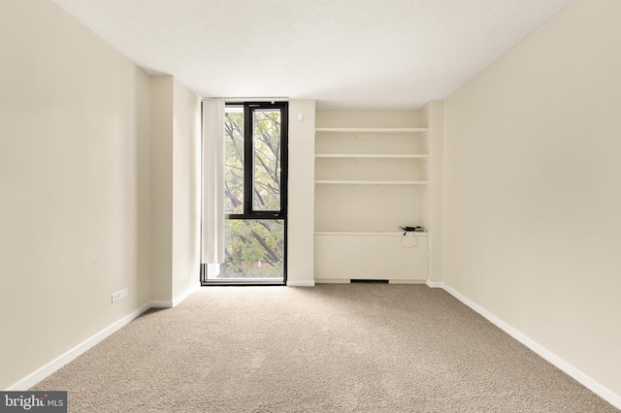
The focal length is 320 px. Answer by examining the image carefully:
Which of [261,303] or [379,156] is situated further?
[379,156]

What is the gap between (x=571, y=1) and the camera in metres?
2.19

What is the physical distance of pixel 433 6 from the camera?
223 cm

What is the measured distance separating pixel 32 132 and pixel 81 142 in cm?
44

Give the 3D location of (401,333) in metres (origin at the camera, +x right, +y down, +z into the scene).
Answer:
(0.81, 1.14, 2.84)

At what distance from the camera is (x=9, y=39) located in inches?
74.6

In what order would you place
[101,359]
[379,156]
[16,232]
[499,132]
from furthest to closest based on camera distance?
1. [379,156]
2. [499,132]
3. [101,359]
4. [16,232]

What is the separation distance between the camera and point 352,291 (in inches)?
165

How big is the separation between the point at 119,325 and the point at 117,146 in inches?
65.9

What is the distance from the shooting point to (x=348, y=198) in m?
4.91

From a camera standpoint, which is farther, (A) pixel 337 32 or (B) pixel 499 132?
(B) pixel 499 132

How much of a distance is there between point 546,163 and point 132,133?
147 inches

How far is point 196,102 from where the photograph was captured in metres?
4.26

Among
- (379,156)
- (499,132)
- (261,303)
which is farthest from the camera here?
(379,156)

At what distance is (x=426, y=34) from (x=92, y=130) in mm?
2853

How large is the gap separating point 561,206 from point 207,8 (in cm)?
292

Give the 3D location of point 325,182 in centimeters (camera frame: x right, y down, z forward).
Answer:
(21, -34, 452)

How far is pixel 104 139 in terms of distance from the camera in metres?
2.77

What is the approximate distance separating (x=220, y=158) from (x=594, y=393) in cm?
424

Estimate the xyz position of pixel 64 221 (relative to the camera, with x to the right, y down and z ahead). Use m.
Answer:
(-1.79, 0.11, 2.31)

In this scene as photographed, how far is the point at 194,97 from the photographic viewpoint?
165 inches

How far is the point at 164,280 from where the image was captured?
11.7 feet

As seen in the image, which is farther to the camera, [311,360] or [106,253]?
[106,253]
